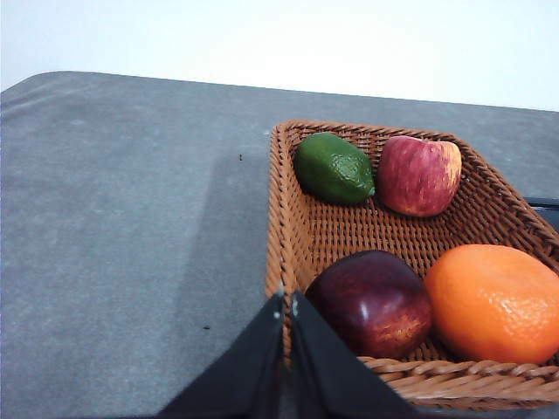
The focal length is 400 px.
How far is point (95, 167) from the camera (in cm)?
41.6
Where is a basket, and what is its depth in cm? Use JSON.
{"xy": [311, 233], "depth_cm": 33.4}
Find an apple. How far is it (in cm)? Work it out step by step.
Position in the image: (417, 172)
Endpoints: (377, 171), (459, 182)
Size in pixels = sqrt((459 - 377)**2 + (182 - 171)**2) = 83 px
Actual size ~ 6.8 cm
Depth = focal length * actual size / size in pixels = 400 * 6.8 / 83 = 32.8 cm
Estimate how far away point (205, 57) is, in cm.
66.4
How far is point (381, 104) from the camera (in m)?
0.694
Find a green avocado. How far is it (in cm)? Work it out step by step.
Position in the image: (333, 169)
Endpoints: (296, 151), (374, 190)
Size in pixels = sqrt((374 - 296)**2 + (190 - 151)**2) = 87 px
Actual size ~ 8.0 cm
Depth = focal length * actual size / size in pixels = 400 * 8.0 / 87 = 36.8 cm
